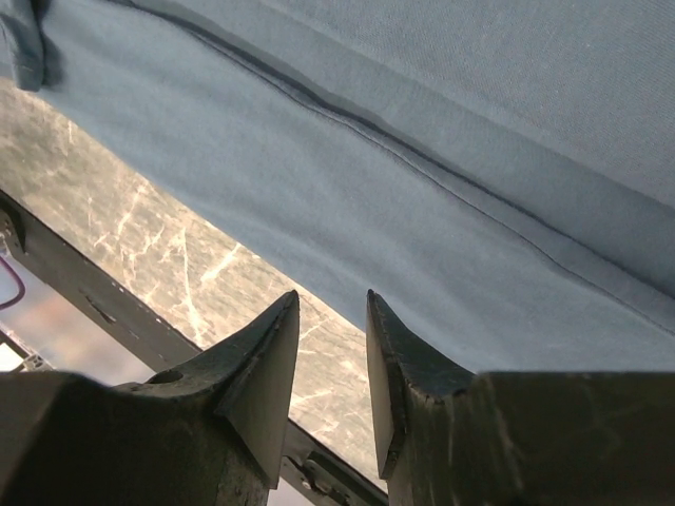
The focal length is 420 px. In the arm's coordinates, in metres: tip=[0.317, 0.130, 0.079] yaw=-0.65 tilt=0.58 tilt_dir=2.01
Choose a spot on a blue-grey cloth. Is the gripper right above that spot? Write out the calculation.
Blue-grey cloth: pixel (460, 158)
Going straight down, the gripper lands at: (406, 218)
Error right in the image ≈ 0.021 m
Error up in the image ≈ 0.034 m
Image right, in the arm's axes = (cos(yaw), sin(yaw)) = (cos(-0.65), sin(-0.65)) = (0.796, -0.605)
Image up, in the arm's axes = (-sin(yaw), cos(yaw)) = (0.605, 0.796)
Move = error right × image right + error up × image up = 0.021 × (0.796, -0.605) + 0.034 × (0.605, 0.796) = (0.037, 0.014) m
Target = tip + move = (0.317, 0.130) + (0.037, 0.014) = (0.354, 0.144) m
Distance to move = √(0.037² + 0.014²) = 0.040 m
Lined up (within 0.02 m)? 0.040 ≥ 0.02, so no
